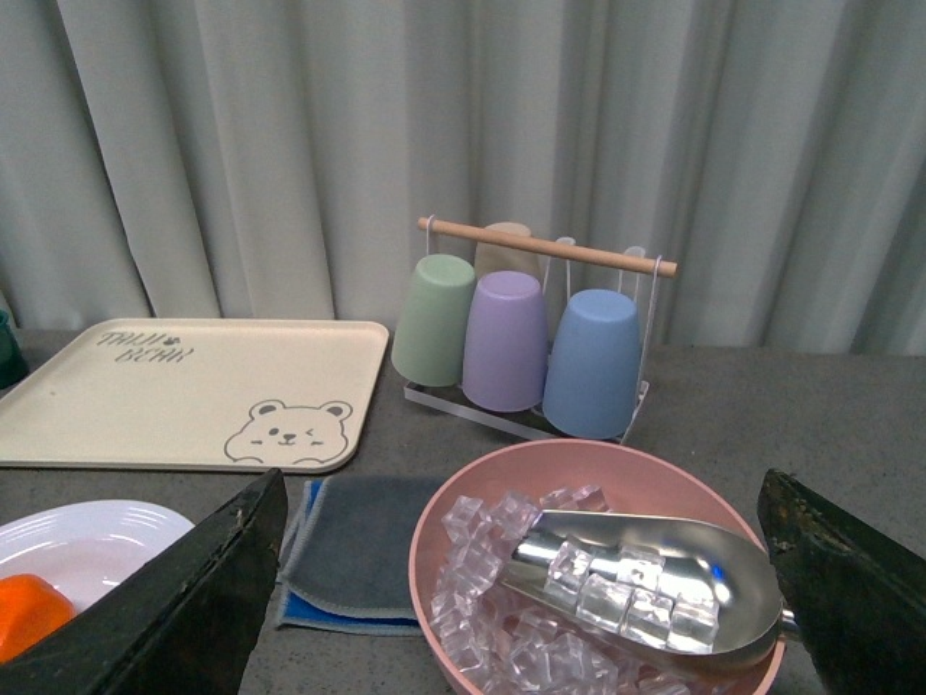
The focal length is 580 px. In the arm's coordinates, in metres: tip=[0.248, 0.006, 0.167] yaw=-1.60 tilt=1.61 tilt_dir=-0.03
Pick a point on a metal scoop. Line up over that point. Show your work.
Metal scoop: pixel (651, 572)
Going straight down, the gripper lands: below the image
Error right in the image ≈ 0.091 m
Error up in the image ≈ 0.149 m
Image right, in the arm's axes = (cos(yaw), sin(yaw)) = (cos(-1.60), sin(-1.60)) = (-0.029, -1.000)
Image up, in the arm's axes = (-sin(yaw), cos(yaw)) = (1.000, -0.029)
Move = error right × image right + error up × image up = 0.091 × (-0.029, -1.000) + 0.149 × (1.000, -0.029) = (0.146, -0.095) m
Target = tip + move = (0.248, 0.006) + (0.146, -0.095) = (0.394, -0.089) m
Length of the move = √(0.146² + (-0.095)²) = 0.174 m
Already lined up (within 0.02 m)? 0.174 ≥ 0.02, so no
